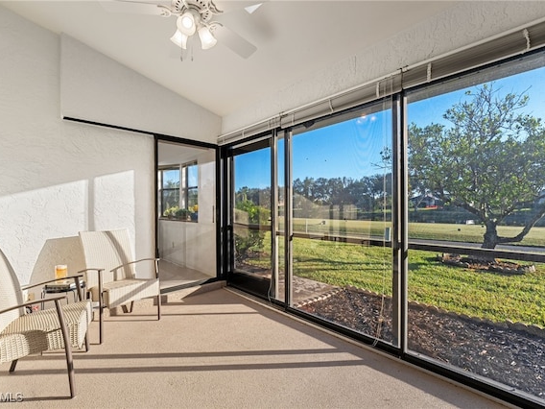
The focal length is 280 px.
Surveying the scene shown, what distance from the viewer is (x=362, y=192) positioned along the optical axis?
2553mm

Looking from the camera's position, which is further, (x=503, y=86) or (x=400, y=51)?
(x=400, y=51)

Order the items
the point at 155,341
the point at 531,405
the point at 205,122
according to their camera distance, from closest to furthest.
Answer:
the point at 531,405
the point at 155,341
the point at 205,122

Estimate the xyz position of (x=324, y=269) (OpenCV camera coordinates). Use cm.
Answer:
(54, 67, 291)

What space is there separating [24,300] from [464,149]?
143 inches

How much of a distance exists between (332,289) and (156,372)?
1710mm

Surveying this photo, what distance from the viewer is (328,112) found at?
107 inches

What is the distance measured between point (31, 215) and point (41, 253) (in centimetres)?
41

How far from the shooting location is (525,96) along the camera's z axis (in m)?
1.77

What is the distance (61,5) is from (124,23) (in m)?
0.56

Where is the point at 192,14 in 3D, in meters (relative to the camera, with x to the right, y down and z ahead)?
(-0.52, -1.22, 1.78)

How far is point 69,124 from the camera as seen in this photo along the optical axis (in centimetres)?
294

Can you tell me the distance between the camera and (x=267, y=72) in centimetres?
292

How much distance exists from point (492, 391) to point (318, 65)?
2.87 meters

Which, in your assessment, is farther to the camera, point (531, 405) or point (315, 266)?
point (315, 266)

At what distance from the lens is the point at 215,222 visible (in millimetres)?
4166

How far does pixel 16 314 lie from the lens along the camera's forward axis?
197 cm

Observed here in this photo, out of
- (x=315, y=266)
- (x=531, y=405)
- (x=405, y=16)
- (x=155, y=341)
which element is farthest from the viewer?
(x=315, y=266)

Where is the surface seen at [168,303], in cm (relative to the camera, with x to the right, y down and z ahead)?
(-131, 125, 346)

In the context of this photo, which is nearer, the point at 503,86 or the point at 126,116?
the point at 503,86

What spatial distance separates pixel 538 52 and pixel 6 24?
14.2 ft

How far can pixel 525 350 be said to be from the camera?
1780mm

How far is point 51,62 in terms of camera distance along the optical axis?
9.34 feet
